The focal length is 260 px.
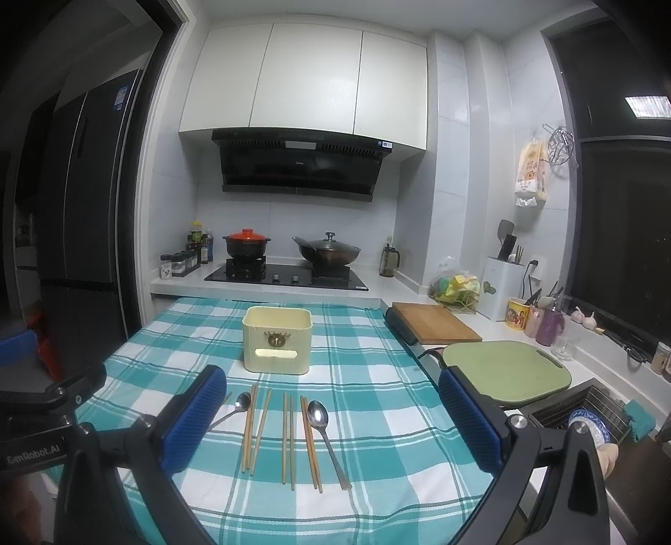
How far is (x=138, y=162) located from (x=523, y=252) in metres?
1.663

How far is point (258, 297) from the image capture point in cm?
101.8

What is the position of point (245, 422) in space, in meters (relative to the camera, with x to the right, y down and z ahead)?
(-0.160, 0.248, 0.417)

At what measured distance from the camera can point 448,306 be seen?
39.84 inches

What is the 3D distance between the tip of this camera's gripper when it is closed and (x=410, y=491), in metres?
0.341

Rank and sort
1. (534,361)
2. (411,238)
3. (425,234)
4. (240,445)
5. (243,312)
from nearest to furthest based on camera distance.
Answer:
(240,445), (534,361), (243,312), (425,234), (411,238)

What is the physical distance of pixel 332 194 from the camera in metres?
1.490

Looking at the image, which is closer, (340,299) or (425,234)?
(340,299)

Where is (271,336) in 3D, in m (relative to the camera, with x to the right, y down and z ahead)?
(-0.133, 0.104, 0.557)

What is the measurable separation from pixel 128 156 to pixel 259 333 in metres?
0.952

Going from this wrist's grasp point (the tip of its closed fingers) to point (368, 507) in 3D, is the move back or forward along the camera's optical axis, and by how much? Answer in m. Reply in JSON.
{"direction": "forward", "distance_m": 0.137}

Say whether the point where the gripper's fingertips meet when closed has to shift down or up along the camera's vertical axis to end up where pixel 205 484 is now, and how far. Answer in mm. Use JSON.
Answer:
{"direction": "down", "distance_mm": 250}

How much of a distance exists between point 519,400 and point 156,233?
4.608 feet

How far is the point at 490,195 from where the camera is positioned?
91.6 centimetres

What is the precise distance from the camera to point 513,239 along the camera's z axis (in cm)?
82.9

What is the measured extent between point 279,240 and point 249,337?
107.4 cm

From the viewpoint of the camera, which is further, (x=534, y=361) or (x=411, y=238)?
(x=411, y=238)

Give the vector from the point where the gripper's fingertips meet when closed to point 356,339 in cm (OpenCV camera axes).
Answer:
(7.9, 12.2, 68.2)

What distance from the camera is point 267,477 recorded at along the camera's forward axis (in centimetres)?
30.5

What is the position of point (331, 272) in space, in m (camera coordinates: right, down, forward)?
(0.000, -0.088, 1.291)

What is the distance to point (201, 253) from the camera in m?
1.363

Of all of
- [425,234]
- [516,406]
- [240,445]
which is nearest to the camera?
[240,445]

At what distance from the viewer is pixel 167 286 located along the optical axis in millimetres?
955

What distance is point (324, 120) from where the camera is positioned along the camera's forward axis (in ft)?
3.362

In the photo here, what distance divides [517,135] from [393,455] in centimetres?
134.8

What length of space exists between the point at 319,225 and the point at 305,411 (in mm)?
1242

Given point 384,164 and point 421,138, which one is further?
point 384,164
